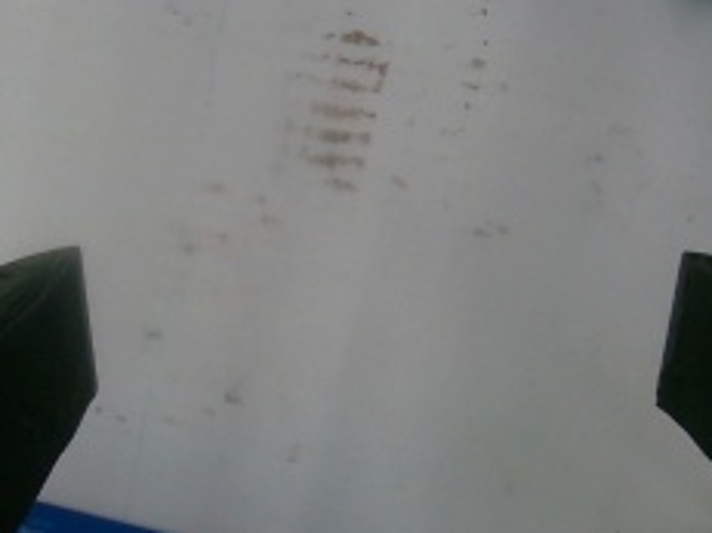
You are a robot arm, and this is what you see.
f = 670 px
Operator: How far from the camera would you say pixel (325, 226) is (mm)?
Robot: 313 mm
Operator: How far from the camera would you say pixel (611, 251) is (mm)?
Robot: 315 mm
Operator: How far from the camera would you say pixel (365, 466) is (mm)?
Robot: 335 mm
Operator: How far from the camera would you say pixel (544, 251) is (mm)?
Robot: 315 mm
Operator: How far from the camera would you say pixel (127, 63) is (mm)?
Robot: 300 mm
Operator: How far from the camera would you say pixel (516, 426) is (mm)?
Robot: 331 mm
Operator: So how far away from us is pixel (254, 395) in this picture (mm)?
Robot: 328 mm
